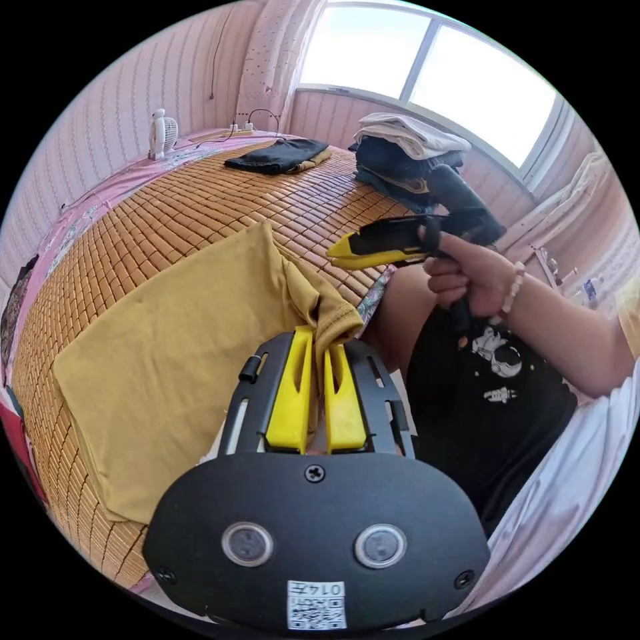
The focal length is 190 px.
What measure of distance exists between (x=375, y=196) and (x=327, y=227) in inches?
11.48

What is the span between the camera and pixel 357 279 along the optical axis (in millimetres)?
325

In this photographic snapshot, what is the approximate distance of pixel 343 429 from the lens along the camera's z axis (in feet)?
0.21

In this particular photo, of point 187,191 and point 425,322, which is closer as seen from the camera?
point 425,322

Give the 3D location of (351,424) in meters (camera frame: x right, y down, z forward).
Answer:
(0.012, 0.037, 0.066)

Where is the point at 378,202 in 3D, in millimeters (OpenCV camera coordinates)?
(175, -383, 489)

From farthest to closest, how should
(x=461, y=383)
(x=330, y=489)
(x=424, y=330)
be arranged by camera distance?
1. (x=424, y=330)
2. (x=461, y=383)
3. (x=330, y=489)

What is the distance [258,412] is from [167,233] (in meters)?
0.47

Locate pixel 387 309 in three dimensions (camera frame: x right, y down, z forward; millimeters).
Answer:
(127, -34, 346)

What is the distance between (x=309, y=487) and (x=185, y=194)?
68.4 centimetres

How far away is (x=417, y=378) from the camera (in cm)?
26.3

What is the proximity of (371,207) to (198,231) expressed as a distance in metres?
0.45

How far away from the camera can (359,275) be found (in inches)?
13.01

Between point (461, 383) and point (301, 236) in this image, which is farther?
point (301, 236)

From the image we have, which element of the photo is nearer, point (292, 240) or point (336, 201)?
point (292, 240)

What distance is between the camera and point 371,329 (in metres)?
0.39

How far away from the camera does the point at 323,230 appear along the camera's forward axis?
0.37 metres

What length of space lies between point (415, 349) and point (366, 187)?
1.904ft

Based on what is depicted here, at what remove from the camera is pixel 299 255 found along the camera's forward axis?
323mm

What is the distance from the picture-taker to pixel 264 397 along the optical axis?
7.4 cm

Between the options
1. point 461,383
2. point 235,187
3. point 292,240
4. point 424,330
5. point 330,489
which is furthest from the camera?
point 235,187

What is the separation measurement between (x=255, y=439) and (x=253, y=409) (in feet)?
0.04

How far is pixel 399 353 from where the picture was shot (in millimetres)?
320
